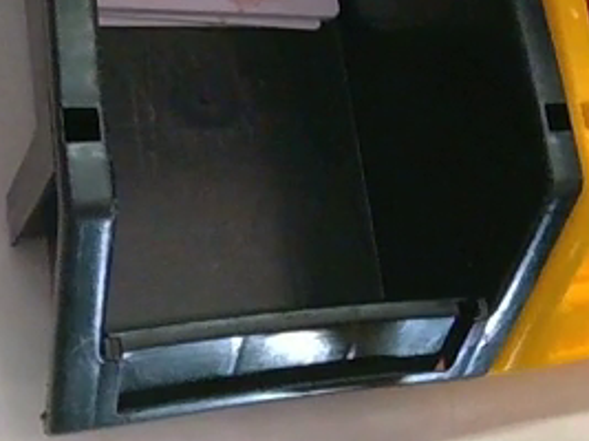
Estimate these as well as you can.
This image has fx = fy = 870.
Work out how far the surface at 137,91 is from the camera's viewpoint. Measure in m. about 0.247 m
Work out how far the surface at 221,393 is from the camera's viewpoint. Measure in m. about 0.204 m
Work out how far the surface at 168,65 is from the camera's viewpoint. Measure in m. about 0.253 m
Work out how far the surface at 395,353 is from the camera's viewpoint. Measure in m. about 0.227 m
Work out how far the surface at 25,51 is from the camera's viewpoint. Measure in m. about 0.237 m
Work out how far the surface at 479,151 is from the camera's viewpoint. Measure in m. about 0.224 m
